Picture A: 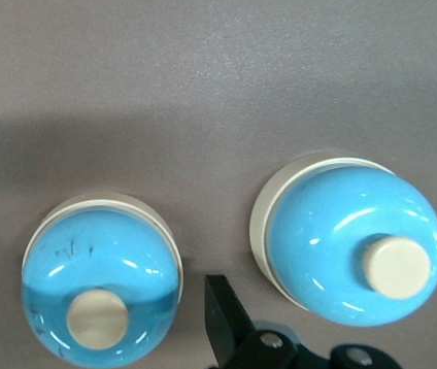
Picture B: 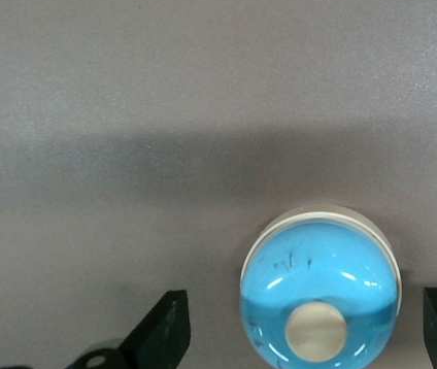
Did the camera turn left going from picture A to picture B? yes
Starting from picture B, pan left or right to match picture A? right
